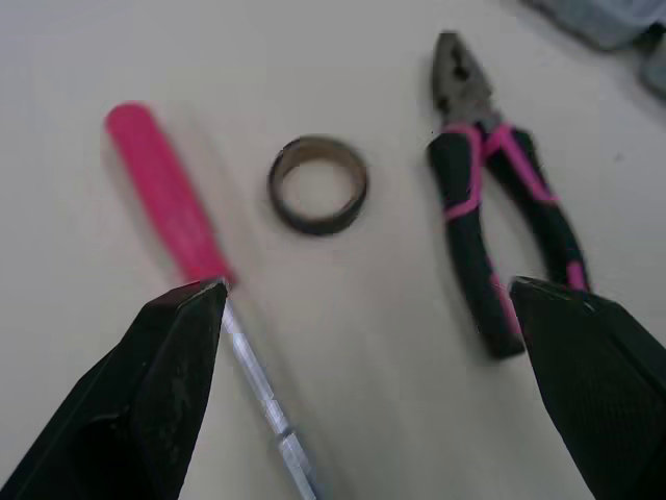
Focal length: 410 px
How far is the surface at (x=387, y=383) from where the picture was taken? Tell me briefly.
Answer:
Depth: 15.1 cm.
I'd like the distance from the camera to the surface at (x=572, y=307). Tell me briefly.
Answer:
Roughly 7.7 cm.
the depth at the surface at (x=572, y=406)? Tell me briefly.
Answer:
Close to 7.7 cm.
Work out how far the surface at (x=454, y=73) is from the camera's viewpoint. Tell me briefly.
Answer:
Roughly 18.6 cm.
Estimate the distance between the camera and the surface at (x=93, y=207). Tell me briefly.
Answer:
Roughly 16.1 cm.
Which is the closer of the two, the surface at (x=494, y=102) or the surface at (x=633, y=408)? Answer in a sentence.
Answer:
Pretty sure it's the surface at (x=633, y=408).
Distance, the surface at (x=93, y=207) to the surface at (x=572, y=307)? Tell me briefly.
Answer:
Straight line: 16.7 cm.
